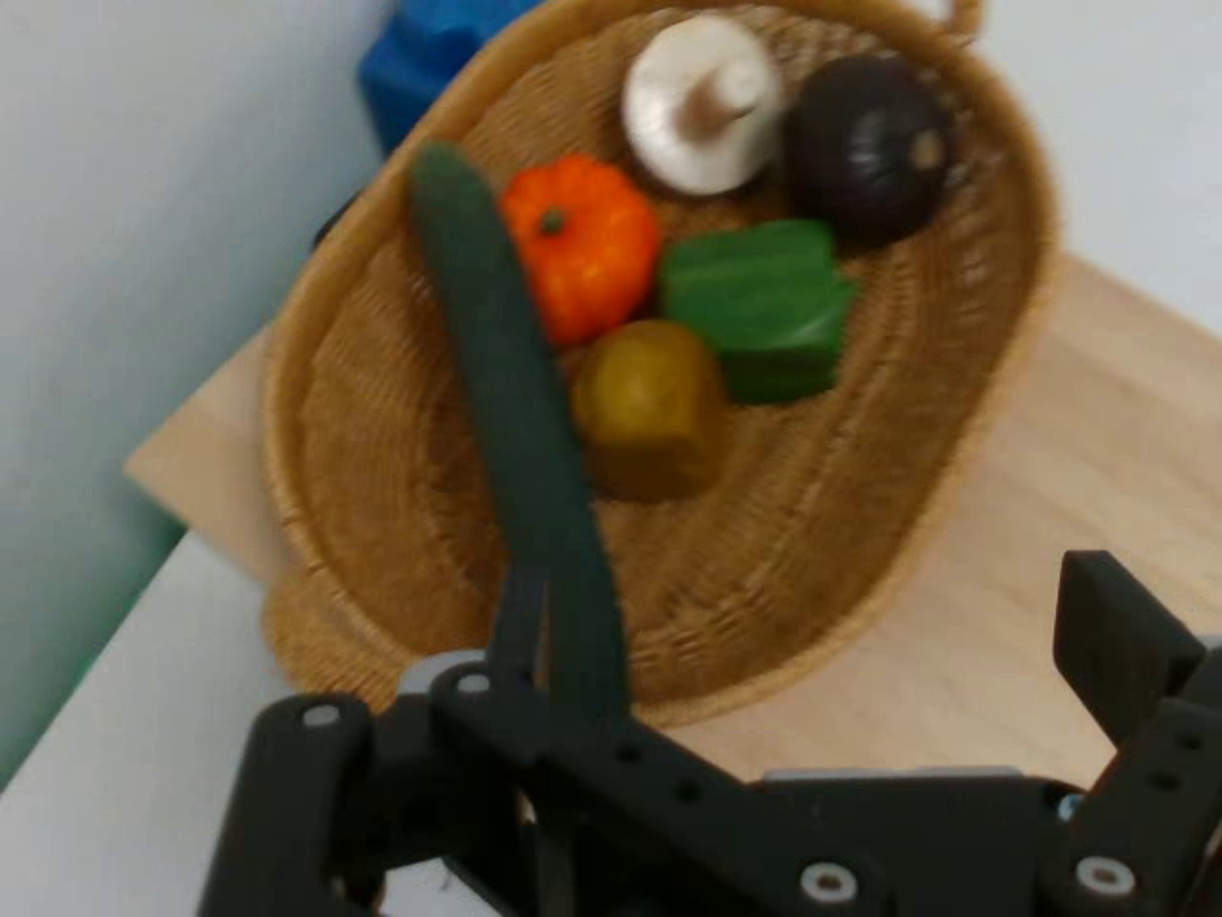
Determine the distance from the green pepper at (764, 304) to the basket at (382, 497). Answer in cm. A rough figure will do. Answer in a sentence.
Answer: The green pepper at (764, 304) and the basket at (382, 497) sit about 18 cm from each other.
Can you measure the wooden cutting board at (1032, 478) to the yellow-brown potato at (650, 407), in cm? A rough figure will do. Answer in a sentence.
Answer: The segment joining the wooden cutting board at (1032, 478) and the yellow-brown potato at (650, 407) has a length of 19 cm.
What's the distance between the orange pumpkin at (583, 237) and the dark purple round vegetable at (869, 144), in cm? A rough figure will do. Answer in a sentence.
Answer: In the real scene, the orange pumpkin at (583, 237) and the dark purple round vegetable at (869, 144) are separated by 12 cm, point to point.
Do you know how wide the dark purple round vegetable at (869, 144) is, in cm? A rough figure will do. Answer in a sentence.
Answer: To grasp the dark purple round vegetable at (869, 144), the gripper must open about 7 cm.
